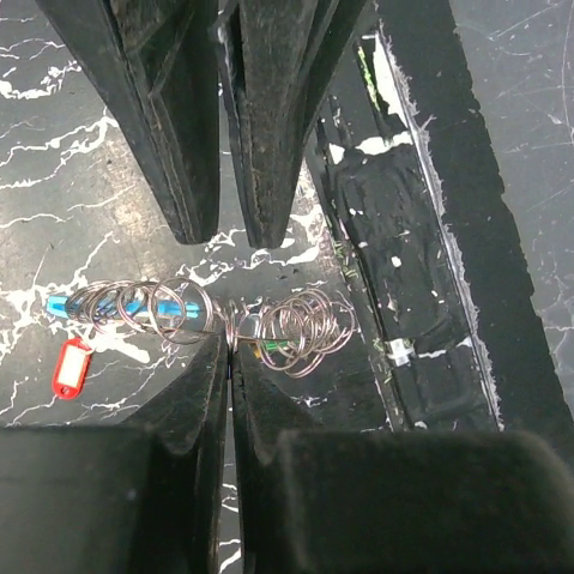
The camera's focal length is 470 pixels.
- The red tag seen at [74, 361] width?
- 2.2 cm
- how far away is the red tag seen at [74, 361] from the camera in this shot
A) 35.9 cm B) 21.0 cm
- A) 35.9 cm
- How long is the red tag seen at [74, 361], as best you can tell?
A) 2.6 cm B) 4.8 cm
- B) 4.8 cm
